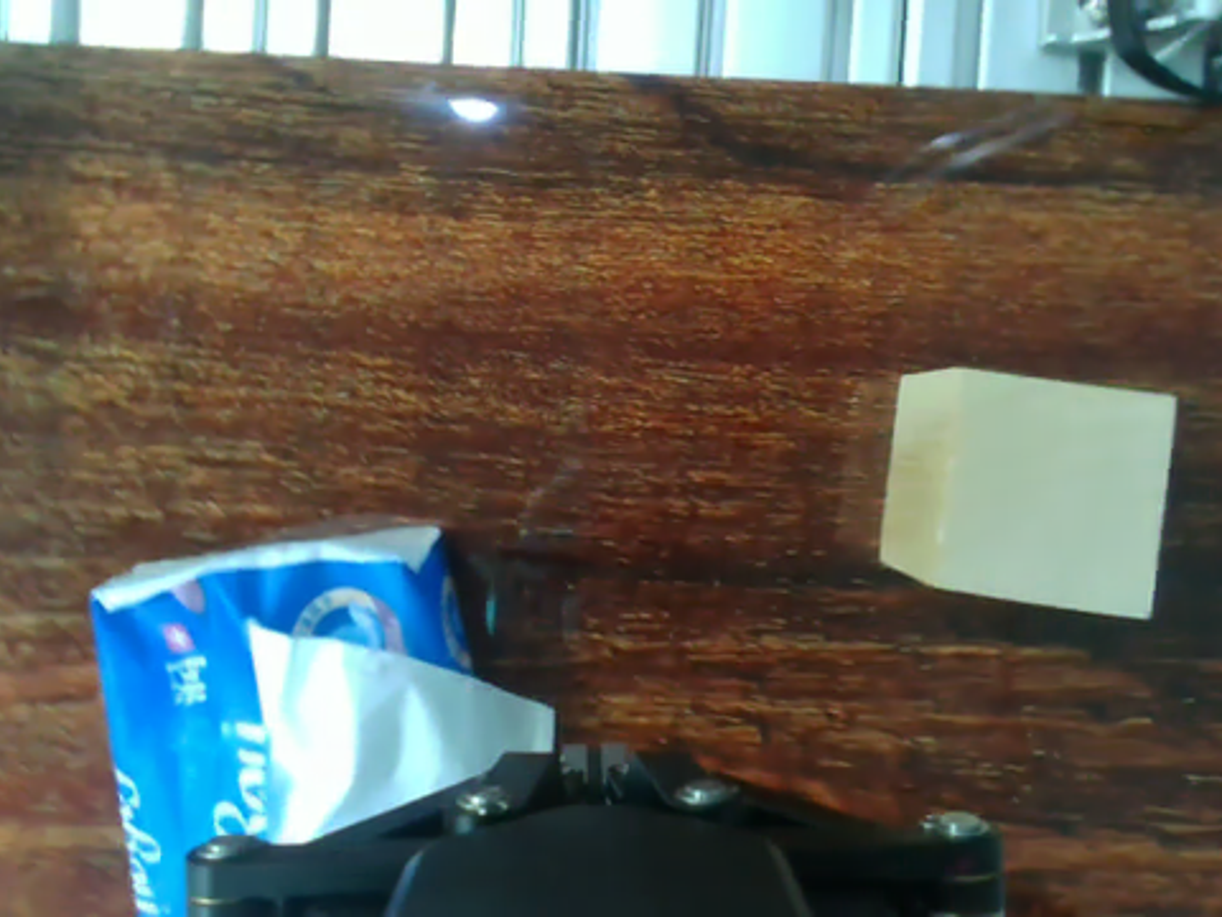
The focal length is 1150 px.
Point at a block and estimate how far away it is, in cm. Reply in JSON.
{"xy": [1029, 457], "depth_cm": 30.4}
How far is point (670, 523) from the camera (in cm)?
36.3
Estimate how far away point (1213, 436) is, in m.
0.36
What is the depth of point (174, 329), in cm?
35.9
